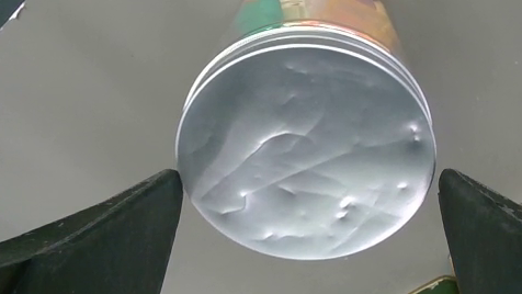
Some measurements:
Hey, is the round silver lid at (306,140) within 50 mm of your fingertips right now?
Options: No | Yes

Yes

